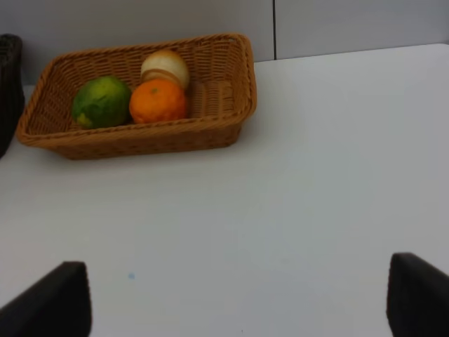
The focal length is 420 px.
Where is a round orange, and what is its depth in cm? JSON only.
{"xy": [158, 100], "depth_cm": 53.0}
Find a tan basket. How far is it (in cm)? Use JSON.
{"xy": [219, 60], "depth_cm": 63.4}
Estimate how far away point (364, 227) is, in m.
0.442
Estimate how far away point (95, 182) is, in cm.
53.1
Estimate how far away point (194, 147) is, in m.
0.545
